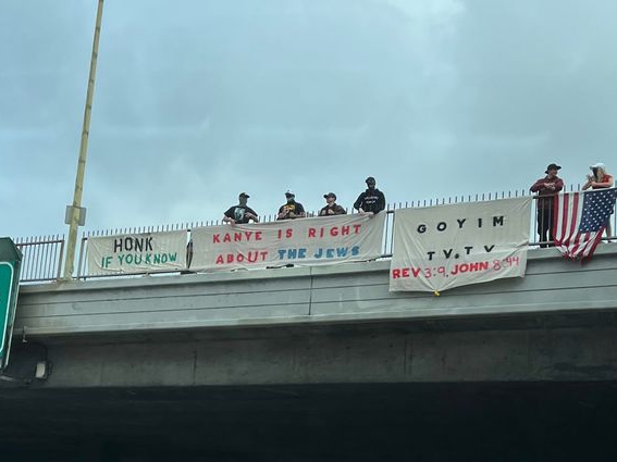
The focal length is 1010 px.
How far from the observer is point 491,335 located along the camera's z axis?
15138mm

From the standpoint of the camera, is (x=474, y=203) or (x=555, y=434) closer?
(x=474, y=203)

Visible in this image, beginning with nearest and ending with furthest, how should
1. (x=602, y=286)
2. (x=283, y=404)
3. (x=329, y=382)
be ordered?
(x=602, y=286)
(x=329, y=382)
(x=283, y=404)

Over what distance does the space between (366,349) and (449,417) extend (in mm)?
6731

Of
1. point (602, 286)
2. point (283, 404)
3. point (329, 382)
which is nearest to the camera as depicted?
point (602, 286)

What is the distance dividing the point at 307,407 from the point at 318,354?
492cm

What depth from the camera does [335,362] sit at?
16334mm

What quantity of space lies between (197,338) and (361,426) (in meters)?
7.75

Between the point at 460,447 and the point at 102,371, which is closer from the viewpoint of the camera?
the point at 102,371

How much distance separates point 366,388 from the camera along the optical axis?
1684 cm

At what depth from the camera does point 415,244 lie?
15.6 m

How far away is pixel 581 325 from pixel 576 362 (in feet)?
1.78

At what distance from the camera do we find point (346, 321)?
1536 centimetres

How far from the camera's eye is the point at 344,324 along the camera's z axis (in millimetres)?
15600

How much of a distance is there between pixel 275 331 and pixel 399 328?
210 centimetres

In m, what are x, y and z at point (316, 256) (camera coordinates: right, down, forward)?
(0.13, 0.41, 16.60)

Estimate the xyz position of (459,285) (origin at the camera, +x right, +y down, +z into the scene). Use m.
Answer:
(2.21, 0.79, 14.71)

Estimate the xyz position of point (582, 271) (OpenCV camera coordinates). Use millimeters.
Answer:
(3776, 555, 13883)

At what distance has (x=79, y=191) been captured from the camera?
2126 cm

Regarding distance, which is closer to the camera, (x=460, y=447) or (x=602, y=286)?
(x=602, y=286)

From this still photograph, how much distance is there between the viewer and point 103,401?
21752 mm

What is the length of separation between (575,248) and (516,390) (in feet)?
12.6

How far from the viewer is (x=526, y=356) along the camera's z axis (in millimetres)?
14838
